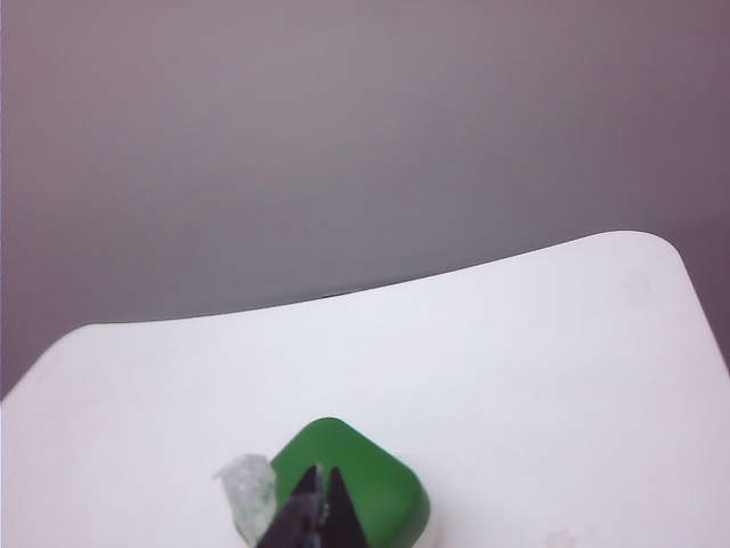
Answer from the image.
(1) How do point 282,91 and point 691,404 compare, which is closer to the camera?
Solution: point 691,404
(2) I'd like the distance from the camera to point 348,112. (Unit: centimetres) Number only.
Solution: 71.7
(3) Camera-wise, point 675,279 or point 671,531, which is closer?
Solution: point 671,531
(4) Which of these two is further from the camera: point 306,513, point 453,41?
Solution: point 453,41
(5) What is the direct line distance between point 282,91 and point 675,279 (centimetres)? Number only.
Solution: 53.5
